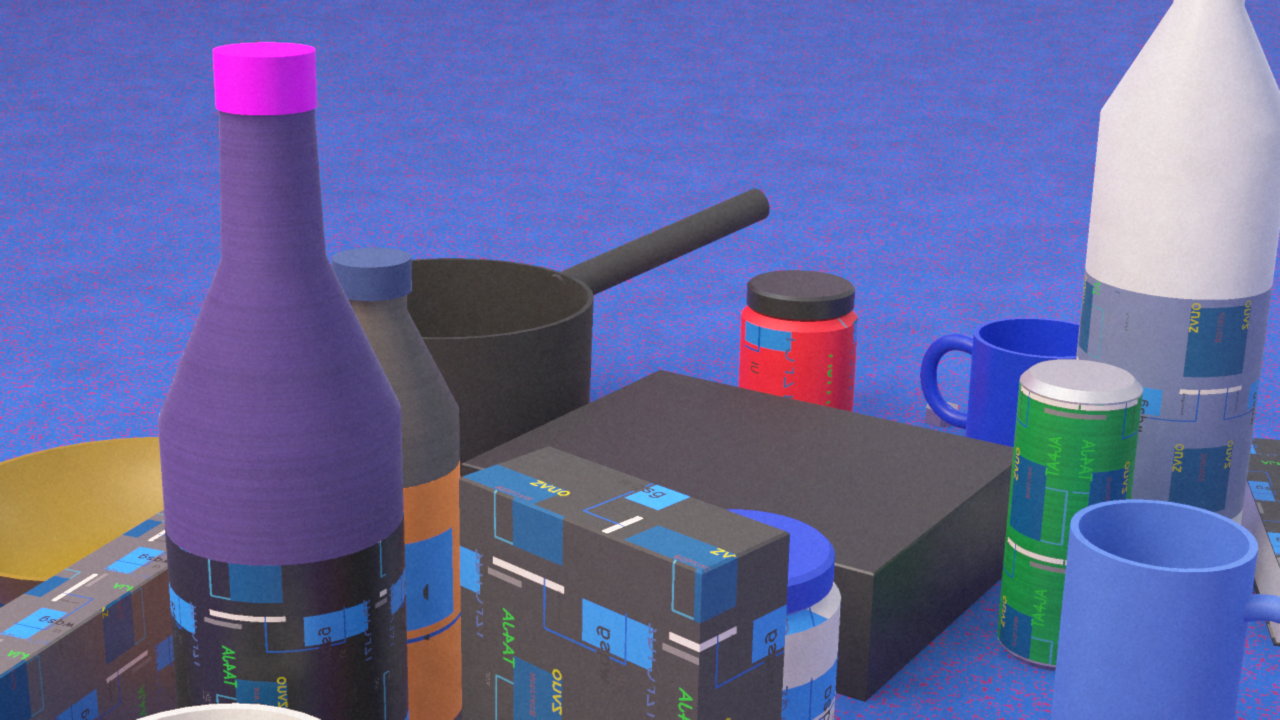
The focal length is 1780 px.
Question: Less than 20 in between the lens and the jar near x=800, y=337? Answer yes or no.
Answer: no

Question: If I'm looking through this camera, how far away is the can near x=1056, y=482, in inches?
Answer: approximately 30.6 in

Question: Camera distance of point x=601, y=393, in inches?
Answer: approximately 45.7 in

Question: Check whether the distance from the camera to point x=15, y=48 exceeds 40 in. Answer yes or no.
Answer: yes

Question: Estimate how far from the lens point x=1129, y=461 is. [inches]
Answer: approximately 30.7 in

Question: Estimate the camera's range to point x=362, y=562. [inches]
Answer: approximately 21.9 in

